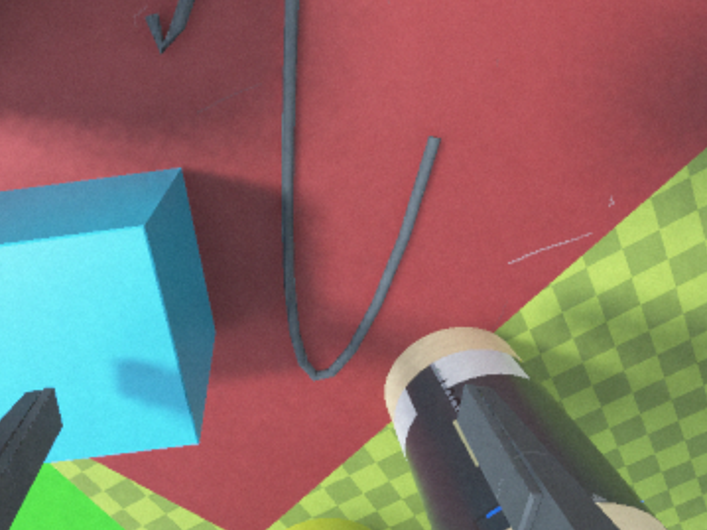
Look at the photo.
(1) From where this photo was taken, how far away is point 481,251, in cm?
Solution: It's roughly 17.3 centimetres from the lens.
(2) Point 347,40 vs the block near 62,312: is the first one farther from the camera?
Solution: Yes
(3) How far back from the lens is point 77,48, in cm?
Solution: Depth: 13.0 centimetres.
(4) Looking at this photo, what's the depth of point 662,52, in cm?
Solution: Somewhere near 16.0 centimetres.
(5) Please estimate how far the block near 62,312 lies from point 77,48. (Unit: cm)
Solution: Estimated: 7.5 centimetres.
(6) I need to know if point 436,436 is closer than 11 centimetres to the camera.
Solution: No
